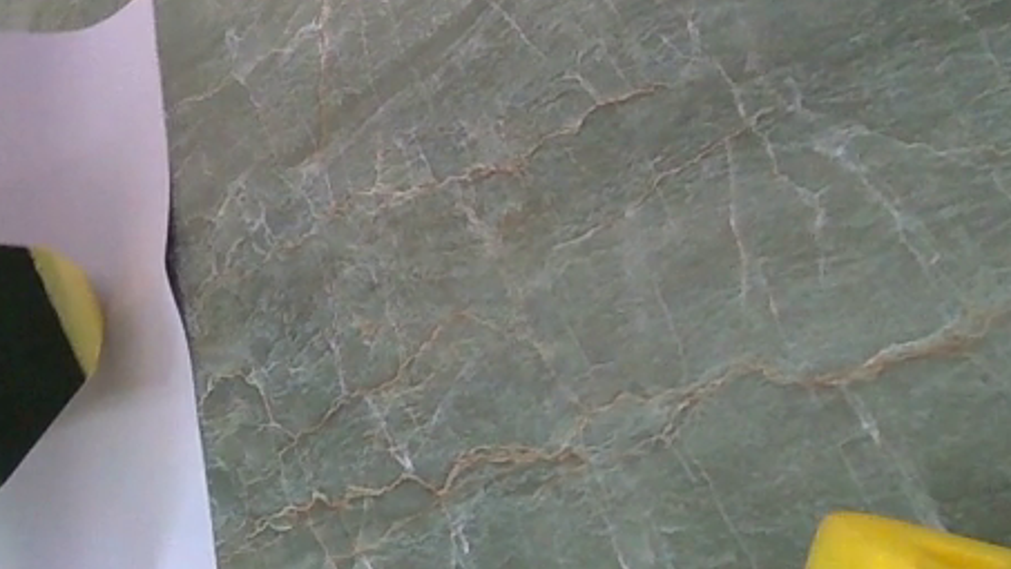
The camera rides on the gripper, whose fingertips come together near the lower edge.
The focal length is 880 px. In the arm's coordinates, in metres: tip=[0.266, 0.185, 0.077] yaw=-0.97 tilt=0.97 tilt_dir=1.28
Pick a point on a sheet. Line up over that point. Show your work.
Sheet: at (50, 126)
Where the gripper would land: (649, 516)
Gap right in the picture ≈ -0.193 m
Gap up in the picture ≈ 0.111 m
Picture right, in the arm's axes = (cos(yaw), sin(yaw)) = (cos(-0.97), sin(-0.97)) = (0.565, -0.825)
Picture up, in the arm's axes = (-sin(yaw), cos(yaw)) = (0.825, 0.565)
Move = gap right * picture right + gap up * picture up = -0.193 * (0.565, -0.825) + 0.111 * (0.825, 0.565) = (-0.017, 0.222) m
Goal = tip + move = (0.266, 0.185) + (-0.017, 0.222) = (0.249, 0.407) m
Distance to move = sqrt((-0.017)^2 + 0.222^2) = 0.223 m
Already lined up (within 0.02 m)? 0.223 >= 0.02, so no
